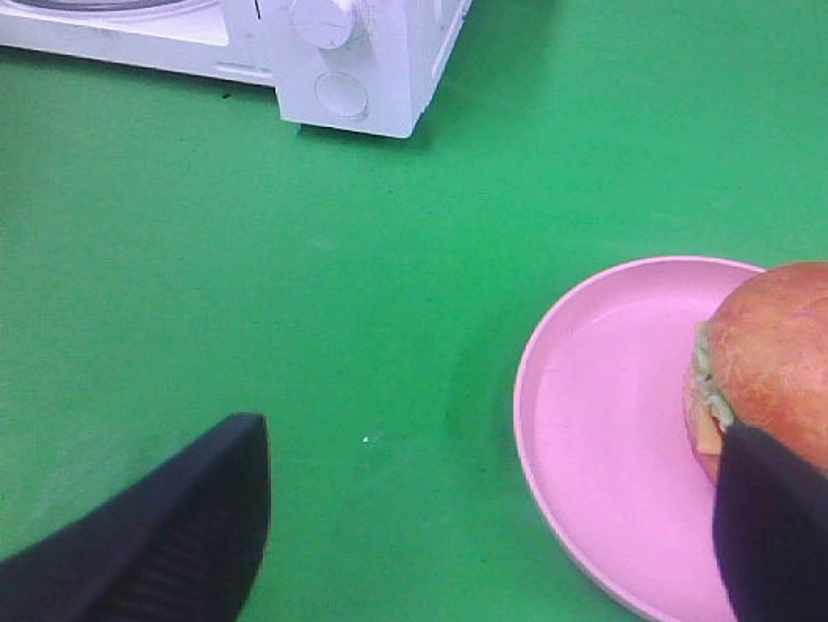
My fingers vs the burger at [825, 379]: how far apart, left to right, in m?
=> right 0.123m
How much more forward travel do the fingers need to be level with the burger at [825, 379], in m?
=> ~0.154m
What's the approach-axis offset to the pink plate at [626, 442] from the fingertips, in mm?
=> ~225mm
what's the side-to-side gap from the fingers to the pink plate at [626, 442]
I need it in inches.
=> right 2.6in
